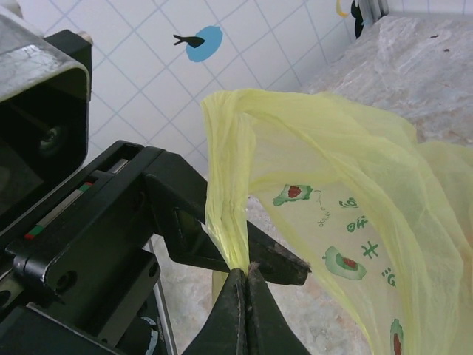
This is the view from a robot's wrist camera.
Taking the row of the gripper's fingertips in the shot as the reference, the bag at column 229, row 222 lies above it.
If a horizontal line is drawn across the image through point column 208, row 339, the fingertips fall above it.
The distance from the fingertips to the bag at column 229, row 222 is 1.1 inches.
